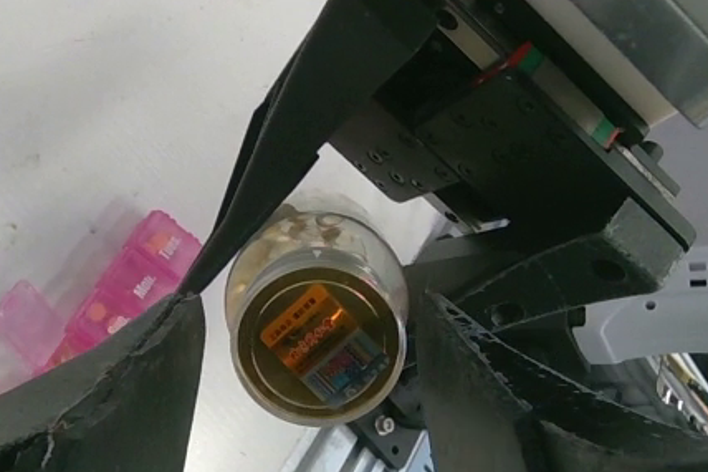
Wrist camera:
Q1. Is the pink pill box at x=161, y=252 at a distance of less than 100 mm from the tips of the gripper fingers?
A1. No.

